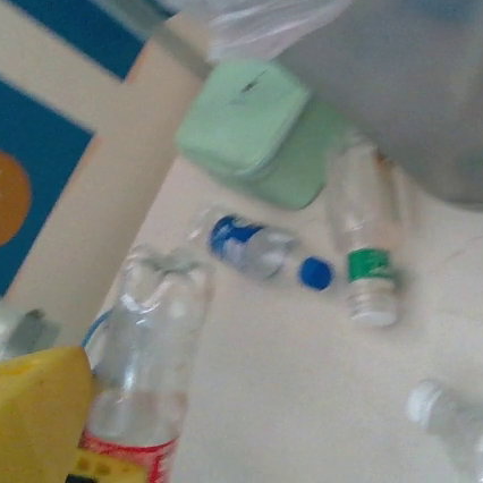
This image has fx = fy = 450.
Q: which direction does the green-labelled bottle at x=369, y=245 need to be dragged to reach the white-capped bottle at x=469, y=421, right or left?
A: right
Q: Does the green-labelled bottle at x=369, y=245 appear to the left or to the right of the blue-capped bottle at x=260, y=250 in the frame?
A: right
Q: Which way, closer to the camera or farther from it, must the blue-capped bottle at x=260, y=250 be carried to arrive at the white-capped bottle at x=469, y=421?
A: closer
Q: When the blue-capped bottle at x=260, y=250 is moved to the white-capped bottle at x=469, y=421, is the motion up or down in the image?
A: down
Q: which way does the green-labelled bottle at x=369, y=245 move in the image to get to the white-capped bottle at x=469, y=421, up or down?
A: down
